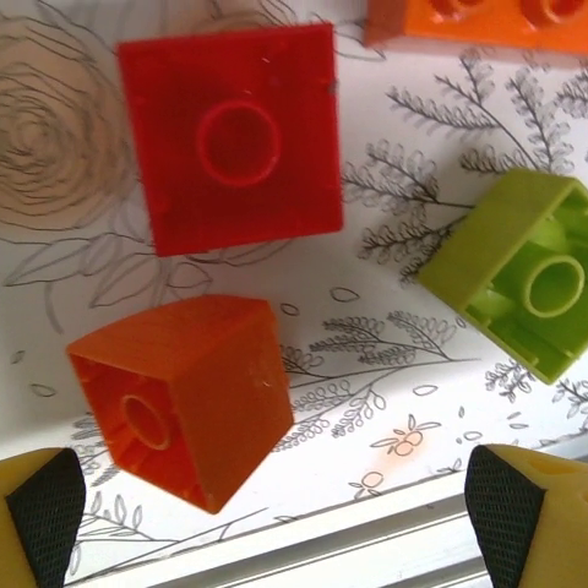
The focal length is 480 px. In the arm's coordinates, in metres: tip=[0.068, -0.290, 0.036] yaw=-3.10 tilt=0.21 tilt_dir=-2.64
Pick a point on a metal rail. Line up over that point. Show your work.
Metal rail: pixel (359, 551)
Spot straight below the gripper: (270, 456)
Gap right in the image ≈ 0.031 m
Gap up in the image ≈ -0.059 m
Image right, in the arm's axes = (cos(yaw), sin(yaw)) = (cos(-3.10), sin(-3.10)) = (-0.999, -0.042)
Image up, in the arm's axes = (-sin(yaw), cos(yaw)) = (0.042, -0.999)
Move = gap right * image right + gap up * image up = 0.031 * (-0.999, -0.042) + (-0.059) * (0.042, -0.999) = (-0.033, 0.058) m
New position = tip + move = (0.068, -0.290) + (-0.033, 0.058) = (0.035, -0.232) m
Length of the move = sqrt((-0.033)^2 + 0.058^2) = 0.067 m
Lined up before the move (within 0.02 m)? 0.067 >= 0.02, so no
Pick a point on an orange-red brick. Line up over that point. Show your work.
Orange-red brick: pixel (181, 398)
Spot straight below the gripper: (270, 456)
Gap right in the image ≈ -0.016 m
Gap up in the image ≈ 0.022 m
Image right, in the arm's axes = (cos(yaw), sin(yaw)) = (cos(-3.10), sin(-3.10)) = (-0.999, -0.042)
Image up, in the arm's axes = (-sin(yaw), cos(yaw)) = (0.042, -0.999)
Move = gap right * image right + gap up * image up = -0.016 * (-0.999, -0.042) + 0.022 * (0.042, -0.999) = (0.017, -0.021) m
New position = tip + move = (0.068, -0.290) + (0.017, -0.021) = (0.085, -0.311) m
Length of the move = sqrt(0.017^2 + (-0.021)^2) = 0.027 m
Lined up before the move (within 0.02 m)? 0.027 >= 0.02, so no
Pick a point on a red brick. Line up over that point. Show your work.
Red brick: pixel (233, 135)
Spot straight below the gripper: (270, 456)
Gap right in the image ≈ -0.005 m
Gap up in the image ≈ 0.062 m
Image right, in the arm's axes = (cos(yaw), sin(yaw)) = (cos(-3.10), sin(-3.10)) = (-0.999, -0.042)
Image up, in the arm's axes = (-sin(yaw), cos(yaw)) = (0.042, -0.999)
Move = gap right * image right + gap up * image up = -0.005 * (-0.999, -0.042) + 0.062 * (0.042, -0.999) = (0.008, -0.062) m
New position = tip + move = (0.068, -0.290) + (0.008, -0.062) = (0.076, -0.352) m
Length of the move = sqrt(0.008^2 + (-0.062)^2) = 0.063 m
Lined up before the move (within 0.02 m)? 0.063 >= 0.02, so no
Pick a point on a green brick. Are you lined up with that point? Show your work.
Green brick: pixel (537, 272)
Spot straight below the gripper: (270, 456)
Gap right in the image ≈ 0.053 m
Gap up in the image ≈ 0.036 m
Image right, in the arm's axes = (cos(yaw), sin(yaw)) = (cos(-3.10), sin(-3.10)) = (-0.999, -0.042)
Image up, in the arm's axes = (-sin(yaw), cos(yaw)) = (0.042, -0.999)
Move = gap right * image right + gap up * image up = 0.053 * (-0.999, -0.042) + 0.036 * (0.042, -0.999) = (-0.051, -0.038) m
New position = tip + move = (0.068, -0.290) + (-0.051, -0.038) = (0.017, -0.328) m
Length of the move = sqrt((-0.051)^2 + (-0.038)^2) = 0.064 m
Lined up (within 0.02 m)? 0.064 >= 0.02, so no
